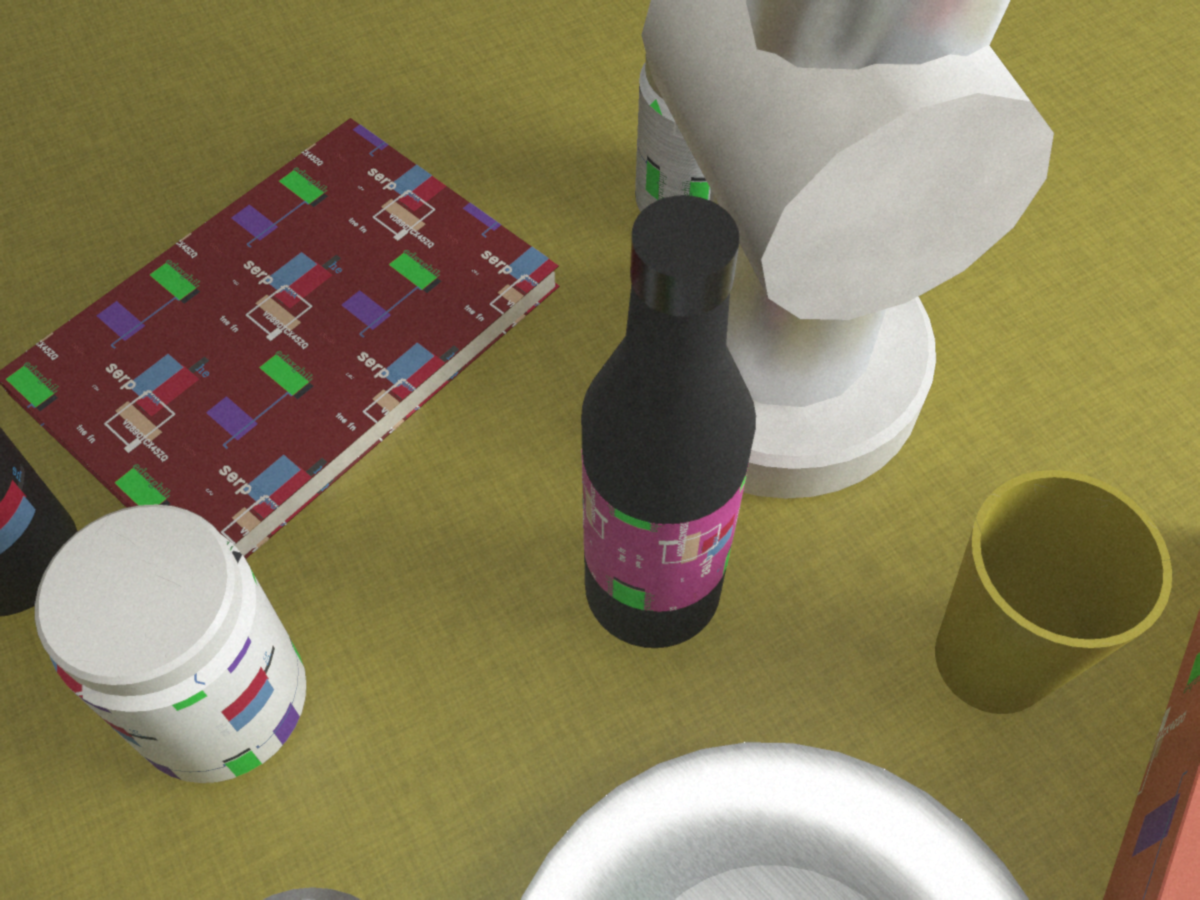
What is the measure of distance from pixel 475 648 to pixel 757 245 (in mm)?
218

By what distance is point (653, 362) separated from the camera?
0.37m

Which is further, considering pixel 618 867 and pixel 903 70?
pixel 618 867

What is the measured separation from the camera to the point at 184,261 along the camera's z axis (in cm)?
60.8

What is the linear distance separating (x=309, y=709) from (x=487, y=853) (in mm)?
96

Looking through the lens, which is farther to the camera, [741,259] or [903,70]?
[741,259]

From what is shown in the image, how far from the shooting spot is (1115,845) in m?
0.48

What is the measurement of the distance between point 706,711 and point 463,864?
0.378 ft

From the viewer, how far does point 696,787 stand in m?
0.48

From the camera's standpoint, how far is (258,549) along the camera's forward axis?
54.5cm

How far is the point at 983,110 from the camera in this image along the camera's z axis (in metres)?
0.38

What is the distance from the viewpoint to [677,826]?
1.550 feet

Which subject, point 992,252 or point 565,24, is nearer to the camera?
point 992,252

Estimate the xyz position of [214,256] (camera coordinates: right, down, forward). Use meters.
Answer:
(-0.192, -0.097, 0.609)

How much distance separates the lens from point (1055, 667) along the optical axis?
44.0cm

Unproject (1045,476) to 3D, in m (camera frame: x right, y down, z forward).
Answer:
(0.164, 0.010, 0.450)

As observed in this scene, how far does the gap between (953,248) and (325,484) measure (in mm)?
294
